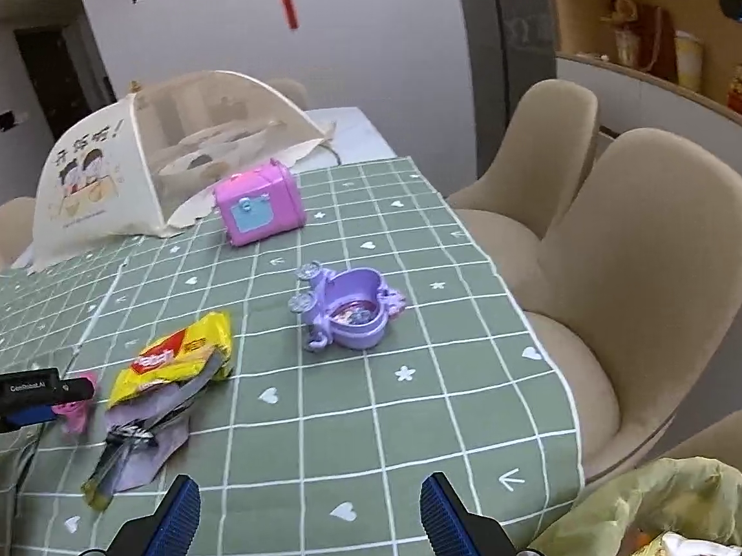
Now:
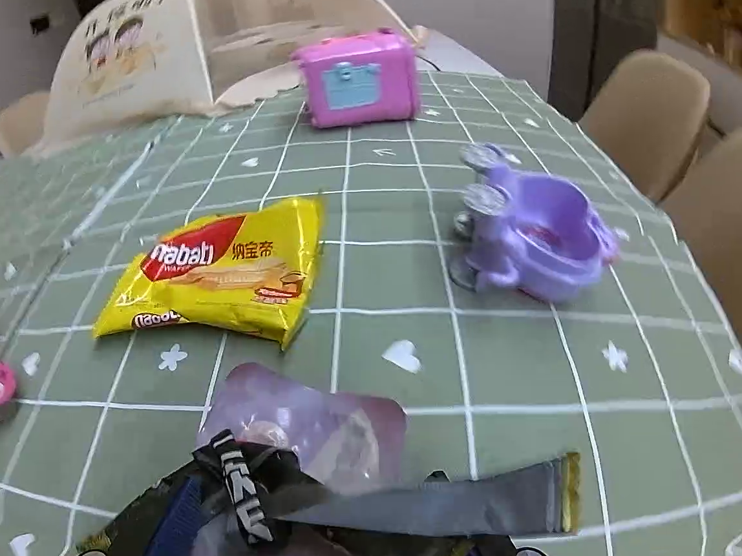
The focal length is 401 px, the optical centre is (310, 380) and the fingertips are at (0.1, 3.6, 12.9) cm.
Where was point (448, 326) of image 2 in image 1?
[296, 376]
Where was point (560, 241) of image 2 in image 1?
[375, 307]
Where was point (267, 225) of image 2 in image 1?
[200, 330]
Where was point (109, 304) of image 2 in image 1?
[116, 387]
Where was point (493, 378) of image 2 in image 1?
[318, 400]
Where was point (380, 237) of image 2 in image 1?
[265, 328]
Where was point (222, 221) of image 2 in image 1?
[174, 334]
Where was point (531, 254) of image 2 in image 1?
[335, 326]
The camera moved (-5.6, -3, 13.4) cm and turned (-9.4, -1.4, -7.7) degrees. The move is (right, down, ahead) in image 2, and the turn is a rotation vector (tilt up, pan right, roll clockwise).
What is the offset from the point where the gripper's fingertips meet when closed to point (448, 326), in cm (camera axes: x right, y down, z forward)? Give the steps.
Match in image 1: (296, 376)
Lens distortion: small
With the camera's turn undone = (296, 376) rotated by (9.4, 1.4, 7.7) degrees = (311, 308)
Disparity in x = 311 - 448 = -137 px
Pixels from centre = 311 - 310 = 1 px
Depth = (focal length * move right - pixels from centre * move ahead) / disparity = (401 * (-5.6) - 1 * 13.4) / (-137) = (-2245.6 - 13.4) / (-137) = -2259 / (-137) = 16.5 cm
Right of the camera: about 6.0 cm
Down from the camera: about -2.4 cm
Offset = (right, down, depth) - fingertips = (6.0, -2.4, 16.5) - (0.1, 3.6, 12.9) = (5.9, -6.0, 3.6) cm
Between the fingers? no
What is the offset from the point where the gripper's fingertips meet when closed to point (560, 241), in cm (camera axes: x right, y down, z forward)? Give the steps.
Match in image 1: (375, 307)
Lens distortion: too large to triangulate
Depth by eye: about 15.9 cm
Right of the camera: about 12.2 cm
Down from the camera: about -6.8 cm
Offset = (right, down, depth) - fingertips = (12.2, -6.8, 15.9) - (0.1, 3.6, 12.9) = (12.1, -10.4, 3.0) cm
Between the fingers? no
